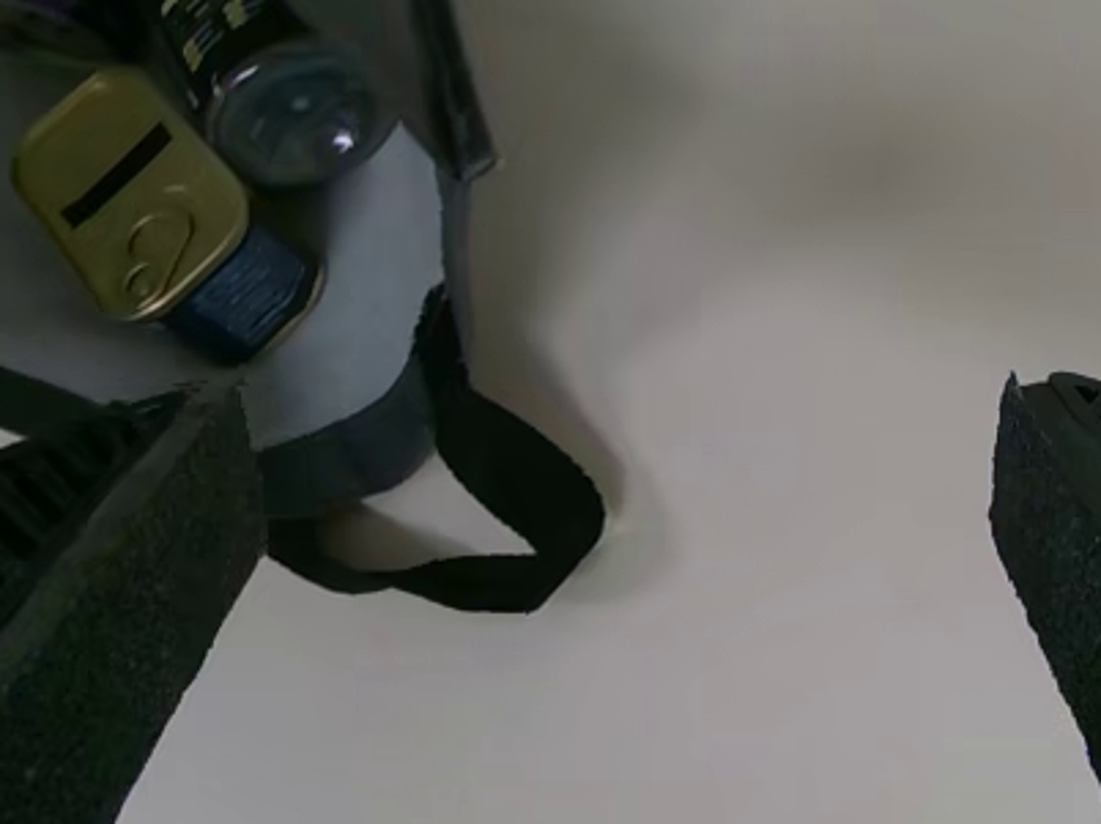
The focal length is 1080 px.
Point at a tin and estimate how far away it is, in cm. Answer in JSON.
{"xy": [149, 220], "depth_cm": 32.9}
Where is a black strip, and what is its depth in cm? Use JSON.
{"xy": [143, 151], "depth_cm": 34.0}
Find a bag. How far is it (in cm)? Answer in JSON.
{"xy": [357, 398], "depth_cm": 34.3}
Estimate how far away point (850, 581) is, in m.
0.28
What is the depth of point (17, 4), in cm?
38.7
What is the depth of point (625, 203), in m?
0.33
